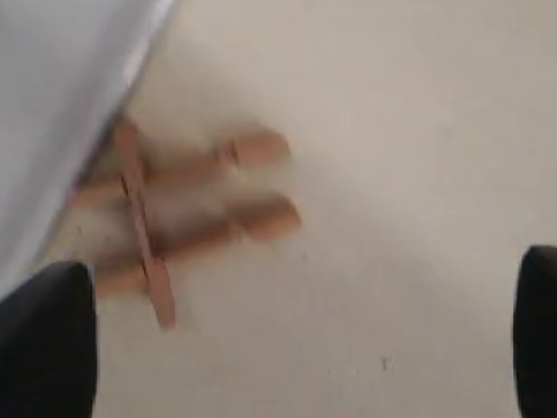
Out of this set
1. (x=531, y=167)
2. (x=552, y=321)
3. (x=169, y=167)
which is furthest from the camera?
(x=531, y=167)

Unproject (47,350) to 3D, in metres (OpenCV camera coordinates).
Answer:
(-0.029, 0.017, 0.102)

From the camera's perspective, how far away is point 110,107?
27.6cm

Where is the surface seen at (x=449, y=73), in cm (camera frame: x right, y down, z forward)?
(6.5, -5.2, 30.3)

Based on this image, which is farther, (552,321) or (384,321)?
(384,321)

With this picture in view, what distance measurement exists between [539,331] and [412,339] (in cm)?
21.3

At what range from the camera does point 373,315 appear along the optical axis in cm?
31.7

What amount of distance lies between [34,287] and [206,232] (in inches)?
7.51

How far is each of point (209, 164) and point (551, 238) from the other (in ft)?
0.462

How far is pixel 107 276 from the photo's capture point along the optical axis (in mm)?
289

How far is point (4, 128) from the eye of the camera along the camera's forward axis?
278 millimetres

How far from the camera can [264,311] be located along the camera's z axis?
309 mm

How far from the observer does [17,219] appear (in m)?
0.283

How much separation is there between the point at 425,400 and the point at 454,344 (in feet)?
0.084

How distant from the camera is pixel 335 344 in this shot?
0.317 meters

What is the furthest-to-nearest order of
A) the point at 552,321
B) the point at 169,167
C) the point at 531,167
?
the point at 531,167
the point at 169,167
the point at 552,321

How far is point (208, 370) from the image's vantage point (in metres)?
0.311

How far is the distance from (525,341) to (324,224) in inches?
7.43

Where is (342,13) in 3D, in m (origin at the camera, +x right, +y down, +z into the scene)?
(0.024, -0.072, 0.291)

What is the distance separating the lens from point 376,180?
0.306 m

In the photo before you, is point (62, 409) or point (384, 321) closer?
point (62, 409)

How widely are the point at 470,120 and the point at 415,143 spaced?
0.078ft
